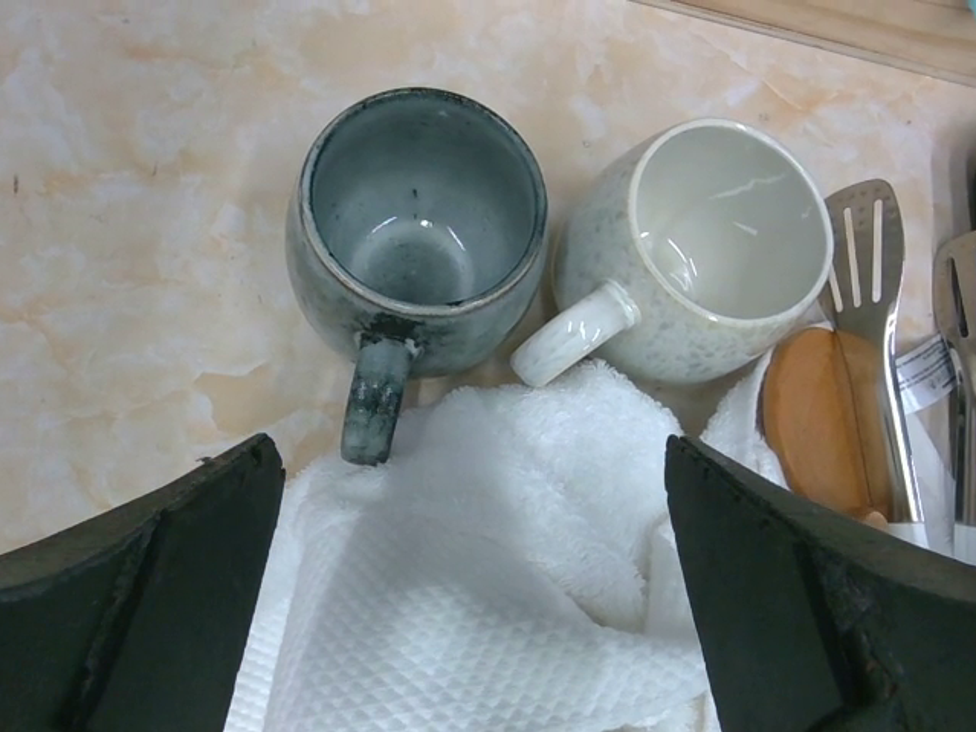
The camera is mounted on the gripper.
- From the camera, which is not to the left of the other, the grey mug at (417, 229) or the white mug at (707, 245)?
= the white mug
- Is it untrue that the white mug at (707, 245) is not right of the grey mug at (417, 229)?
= yes
